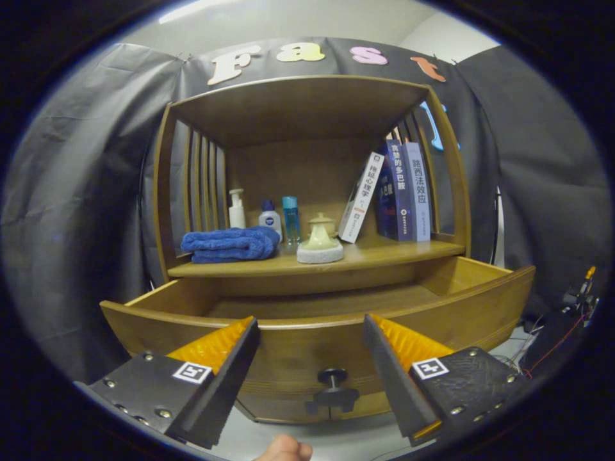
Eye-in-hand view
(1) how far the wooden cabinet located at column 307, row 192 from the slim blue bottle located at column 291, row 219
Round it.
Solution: 0.14 metres
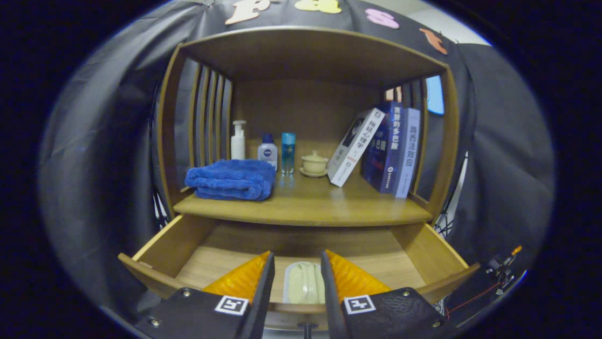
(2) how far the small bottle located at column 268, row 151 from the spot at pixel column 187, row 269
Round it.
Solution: 0.43 metres
